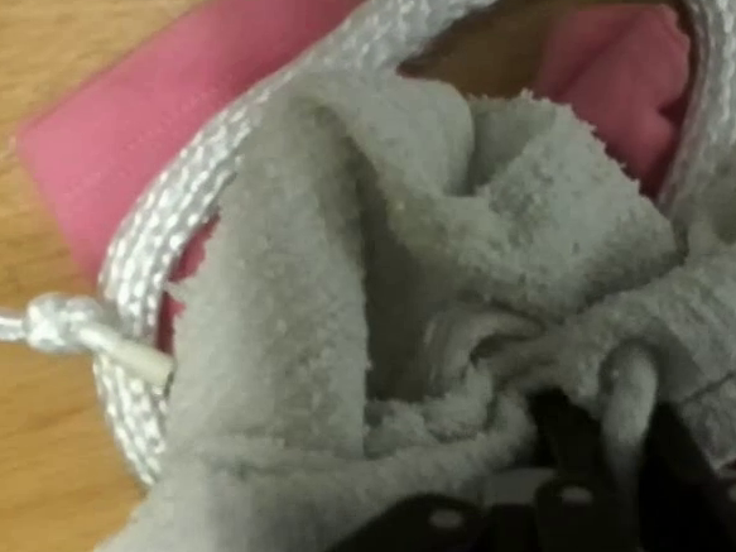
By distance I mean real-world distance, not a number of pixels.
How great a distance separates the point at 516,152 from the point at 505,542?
71 millimetres

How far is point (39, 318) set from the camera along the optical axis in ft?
0.655

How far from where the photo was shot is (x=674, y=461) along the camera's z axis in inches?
5.28

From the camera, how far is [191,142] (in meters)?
0.197

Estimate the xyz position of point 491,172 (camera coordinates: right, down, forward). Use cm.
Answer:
(2.2, -1.8, 16.5)

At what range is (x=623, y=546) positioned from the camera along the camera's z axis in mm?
106

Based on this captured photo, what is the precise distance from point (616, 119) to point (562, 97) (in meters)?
0.011

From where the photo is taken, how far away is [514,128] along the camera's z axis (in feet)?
0.545

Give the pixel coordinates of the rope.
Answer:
(385, 28)

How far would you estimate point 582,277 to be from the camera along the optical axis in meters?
0.154

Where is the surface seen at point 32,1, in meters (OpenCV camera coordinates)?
(-0.069, -0.056, 0.201)

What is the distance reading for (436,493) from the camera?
0.406 feet

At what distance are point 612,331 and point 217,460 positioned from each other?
0.064m

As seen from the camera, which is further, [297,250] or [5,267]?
[5,267]

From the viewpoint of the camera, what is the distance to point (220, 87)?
7.92 inches

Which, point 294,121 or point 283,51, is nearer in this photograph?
point 294,121

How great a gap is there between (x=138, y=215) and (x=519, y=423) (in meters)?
0.095
